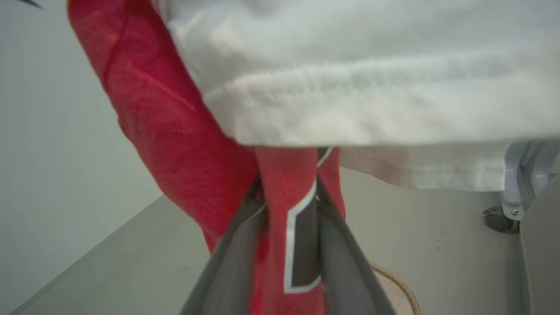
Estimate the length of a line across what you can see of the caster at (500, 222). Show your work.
True span ≈ 6.2 cm
Edge pixels: (500, 232), (501, 207)
Span in the image = √((501 − 500)² + (232 − 207)²) = 25 px
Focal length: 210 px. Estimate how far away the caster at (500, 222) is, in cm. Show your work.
Depth = focal length × true span / span in the image = 210 × 6.2 / 25 = 52.1 cm
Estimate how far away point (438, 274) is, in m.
0.465
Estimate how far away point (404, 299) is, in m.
0.324
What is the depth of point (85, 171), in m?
0.596
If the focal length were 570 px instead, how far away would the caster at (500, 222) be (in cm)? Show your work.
Depth = focal length × true span / span in the image = 570 × 6.2 / 25 = 141.4 cm
